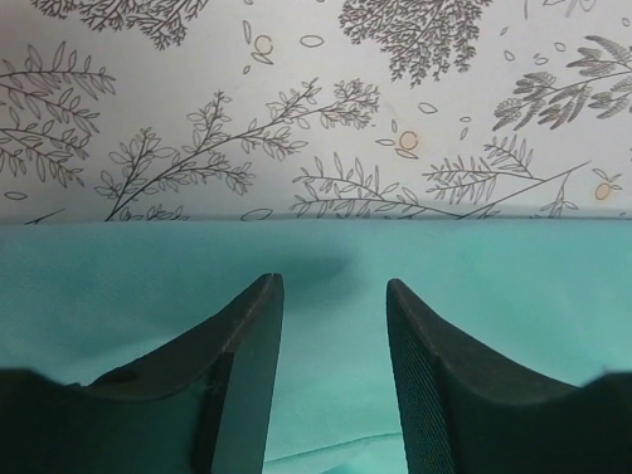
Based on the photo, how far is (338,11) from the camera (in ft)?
0.538

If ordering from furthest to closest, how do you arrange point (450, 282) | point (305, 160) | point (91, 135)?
point (450, 282)
point (305, 160)
point (91, 135)

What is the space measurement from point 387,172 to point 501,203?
0.057 m

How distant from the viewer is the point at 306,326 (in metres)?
0.190

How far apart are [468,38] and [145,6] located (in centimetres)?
11.4

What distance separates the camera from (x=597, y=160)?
0.218 metres

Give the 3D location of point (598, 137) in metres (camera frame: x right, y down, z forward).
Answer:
(0.127, -0.045, 0.214)

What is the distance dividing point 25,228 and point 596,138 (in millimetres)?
227

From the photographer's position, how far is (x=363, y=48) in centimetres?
17.1

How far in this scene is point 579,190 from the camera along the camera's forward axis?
0.221m

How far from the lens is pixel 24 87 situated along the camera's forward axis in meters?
0.146

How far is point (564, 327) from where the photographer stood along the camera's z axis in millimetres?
235

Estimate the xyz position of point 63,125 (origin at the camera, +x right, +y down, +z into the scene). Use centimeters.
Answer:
(-7.7, -3.4, 15.2)

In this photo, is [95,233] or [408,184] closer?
[95,233]

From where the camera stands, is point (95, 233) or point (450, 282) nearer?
point (95, 233)

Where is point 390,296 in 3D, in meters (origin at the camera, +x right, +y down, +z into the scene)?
(0.020, 0.015, 0.129)

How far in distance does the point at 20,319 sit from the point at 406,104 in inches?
5.86

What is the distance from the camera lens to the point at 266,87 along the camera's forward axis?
0.166 metres

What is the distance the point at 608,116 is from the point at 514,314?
0.323 ft

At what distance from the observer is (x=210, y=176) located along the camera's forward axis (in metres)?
0.170

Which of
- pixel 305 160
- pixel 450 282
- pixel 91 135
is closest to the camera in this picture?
pixel 91 135

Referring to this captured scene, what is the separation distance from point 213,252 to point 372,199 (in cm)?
6.3

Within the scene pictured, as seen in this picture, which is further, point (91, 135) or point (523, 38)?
point (523, 38)
